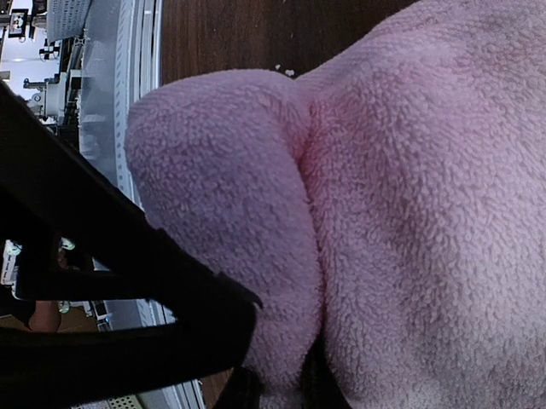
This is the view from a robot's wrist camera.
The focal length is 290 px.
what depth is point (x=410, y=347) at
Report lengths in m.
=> Around 0.068m.
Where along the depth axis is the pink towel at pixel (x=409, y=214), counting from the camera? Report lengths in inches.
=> Around 2.5in.
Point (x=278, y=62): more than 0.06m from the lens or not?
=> Yes.
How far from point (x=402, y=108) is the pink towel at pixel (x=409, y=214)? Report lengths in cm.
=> Around 2.5cm.
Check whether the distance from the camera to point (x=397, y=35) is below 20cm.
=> Yes.
